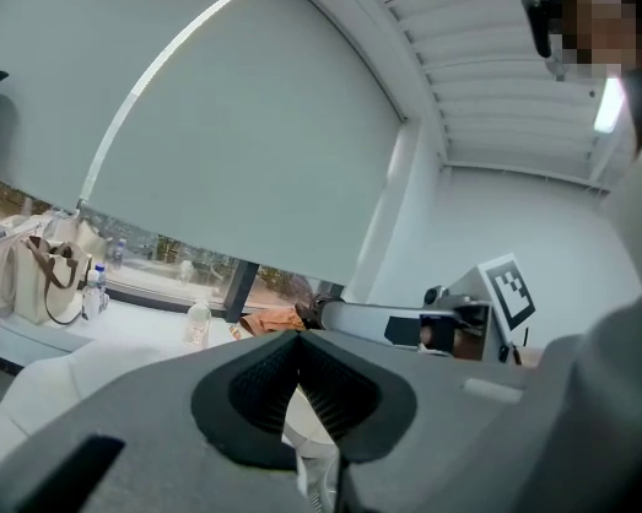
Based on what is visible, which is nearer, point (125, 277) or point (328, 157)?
point (125, 277)

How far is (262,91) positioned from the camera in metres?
0.686

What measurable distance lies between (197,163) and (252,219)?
365 millimetres

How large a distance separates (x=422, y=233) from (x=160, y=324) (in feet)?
8.445

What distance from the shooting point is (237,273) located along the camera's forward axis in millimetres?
994

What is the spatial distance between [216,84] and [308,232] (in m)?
0.938

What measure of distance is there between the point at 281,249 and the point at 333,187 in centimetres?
55.1

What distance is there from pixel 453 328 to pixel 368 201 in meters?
1.520

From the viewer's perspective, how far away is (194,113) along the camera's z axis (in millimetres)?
530

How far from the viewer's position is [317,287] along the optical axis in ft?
5.968

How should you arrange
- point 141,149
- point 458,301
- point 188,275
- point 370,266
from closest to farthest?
point 458,301, point 141,149, point 188,275, point 370,266

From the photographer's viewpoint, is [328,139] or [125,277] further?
[328,139]

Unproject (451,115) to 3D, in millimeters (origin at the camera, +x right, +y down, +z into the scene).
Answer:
(1567, -1567, 1609)

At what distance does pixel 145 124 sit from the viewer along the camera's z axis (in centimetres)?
41.6

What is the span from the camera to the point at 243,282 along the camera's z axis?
974 millimetres

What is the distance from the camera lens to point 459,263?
6.560ft

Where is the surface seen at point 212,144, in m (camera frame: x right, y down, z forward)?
(-0.456, -0.483, 0.631)

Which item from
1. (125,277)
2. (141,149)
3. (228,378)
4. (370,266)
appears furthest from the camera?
(370,266)

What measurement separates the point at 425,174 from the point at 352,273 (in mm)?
1373

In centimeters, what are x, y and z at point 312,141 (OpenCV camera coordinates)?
(-3.7, -67.8, 97.9)

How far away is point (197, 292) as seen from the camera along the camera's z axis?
0.973 meters

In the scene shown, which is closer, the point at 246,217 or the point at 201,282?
the point at 246,217

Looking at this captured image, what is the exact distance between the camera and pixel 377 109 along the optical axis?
1.331 m
